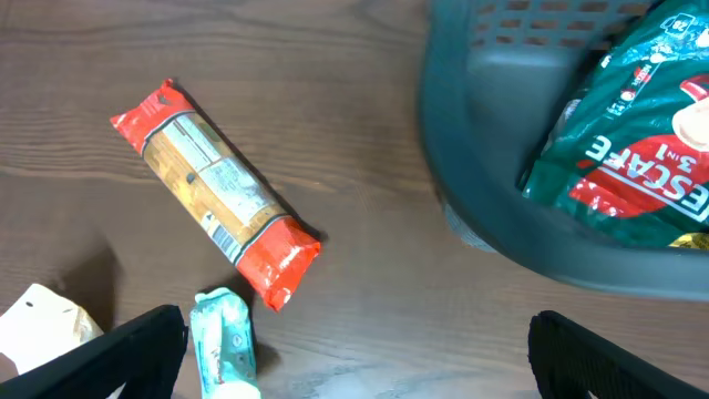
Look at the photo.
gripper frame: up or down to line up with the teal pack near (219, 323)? down
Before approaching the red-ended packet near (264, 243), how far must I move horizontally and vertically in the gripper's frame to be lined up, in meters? left 0.095 meters, then down 0.132 meters
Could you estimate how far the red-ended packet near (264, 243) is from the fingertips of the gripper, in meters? 0.292 meters
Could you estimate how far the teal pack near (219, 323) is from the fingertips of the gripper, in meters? 0.303 meters
